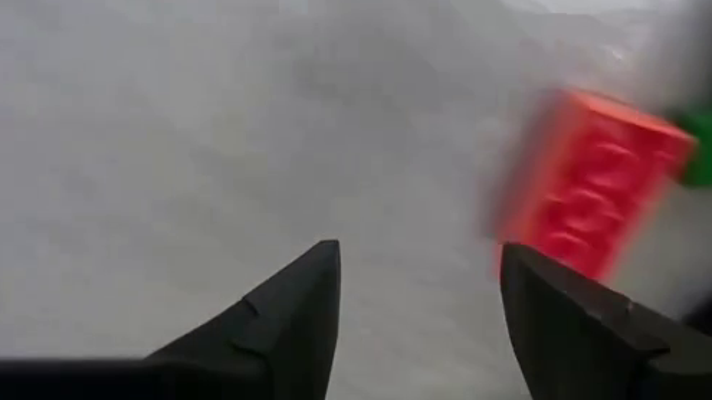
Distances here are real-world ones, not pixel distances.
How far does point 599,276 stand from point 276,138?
12.1 centimetres

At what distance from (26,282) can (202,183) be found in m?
0.11

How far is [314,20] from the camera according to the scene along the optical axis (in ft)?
0.49

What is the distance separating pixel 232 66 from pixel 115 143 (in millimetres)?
59

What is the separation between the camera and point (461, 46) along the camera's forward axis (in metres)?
0.15

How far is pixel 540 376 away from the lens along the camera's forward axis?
93 millimetres

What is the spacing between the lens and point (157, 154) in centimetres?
18.1

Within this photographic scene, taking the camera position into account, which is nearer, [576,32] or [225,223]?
[576,32]

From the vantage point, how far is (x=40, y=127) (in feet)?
0.60

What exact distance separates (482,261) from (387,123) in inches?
2.60

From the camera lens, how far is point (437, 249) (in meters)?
0.18

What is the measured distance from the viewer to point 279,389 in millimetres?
63

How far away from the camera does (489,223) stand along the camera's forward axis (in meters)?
0.17

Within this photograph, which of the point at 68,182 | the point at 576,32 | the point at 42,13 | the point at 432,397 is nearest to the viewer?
the point at 576,32

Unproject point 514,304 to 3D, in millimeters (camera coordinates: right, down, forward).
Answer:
(36, 23, 105)

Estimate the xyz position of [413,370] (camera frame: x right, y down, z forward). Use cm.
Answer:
(2.6, 7.6, 21.1)

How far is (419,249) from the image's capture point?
183 millimetres

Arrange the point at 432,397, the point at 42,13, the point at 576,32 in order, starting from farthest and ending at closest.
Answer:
the point at 432,397
the point at 42,13
the point at 576,32

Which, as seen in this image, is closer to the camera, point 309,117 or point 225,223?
point 309,117

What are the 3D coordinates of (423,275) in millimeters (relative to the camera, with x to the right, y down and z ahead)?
(27, 30, 188)

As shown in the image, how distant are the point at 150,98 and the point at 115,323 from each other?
0.377 ft

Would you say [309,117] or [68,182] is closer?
[309,117]

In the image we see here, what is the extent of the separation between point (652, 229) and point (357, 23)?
0.13 metres
